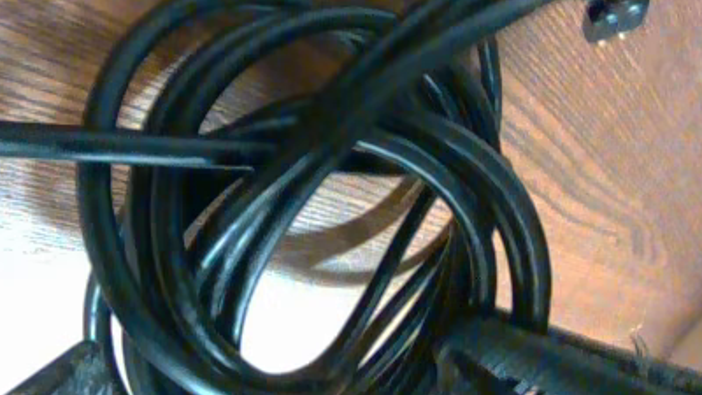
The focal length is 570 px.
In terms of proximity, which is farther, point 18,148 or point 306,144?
point 306,144

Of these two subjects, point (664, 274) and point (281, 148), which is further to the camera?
point (664, 274)

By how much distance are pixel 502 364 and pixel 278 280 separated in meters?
0.070

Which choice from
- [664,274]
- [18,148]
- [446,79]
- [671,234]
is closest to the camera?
[18,148]

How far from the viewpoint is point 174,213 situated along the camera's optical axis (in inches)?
3.92

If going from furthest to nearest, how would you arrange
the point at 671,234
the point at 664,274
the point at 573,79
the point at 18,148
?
the point at 664,274
the point at 671,234
the point at 573,79
the point at 18,148

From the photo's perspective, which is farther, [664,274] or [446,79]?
[664,274]

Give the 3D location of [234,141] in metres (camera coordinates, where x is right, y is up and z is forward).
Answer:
(-0.021, 0.010, 0.101)

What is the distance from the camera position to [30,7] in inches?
3.61

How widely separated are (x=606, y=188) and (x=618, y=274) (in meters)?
0.123

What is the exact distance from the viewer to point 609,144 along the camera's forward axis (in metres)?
0.286

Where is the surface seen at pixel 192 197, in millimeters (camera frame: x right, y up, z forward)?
(-31, 0, 107)

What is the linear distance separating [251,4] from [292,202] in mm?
43

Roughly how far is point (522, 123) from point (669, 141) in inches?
6.31

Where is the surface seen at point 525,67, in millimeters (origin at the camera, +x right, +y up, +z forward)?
(59, 45, 203)

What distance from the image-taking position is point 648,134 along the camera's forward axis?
309 millimetres

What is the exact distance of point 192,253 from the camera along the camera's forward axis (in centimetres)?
10.3

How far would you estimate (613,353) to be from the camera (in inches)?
5.66

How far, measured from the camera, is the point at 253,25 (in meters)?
0.107

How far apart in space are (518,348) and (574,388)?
1.4 centimetres

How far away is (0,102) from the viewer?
9.6cm

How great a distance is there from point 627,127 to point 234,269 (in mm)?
241

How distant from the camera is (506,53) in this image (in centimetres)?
19.1
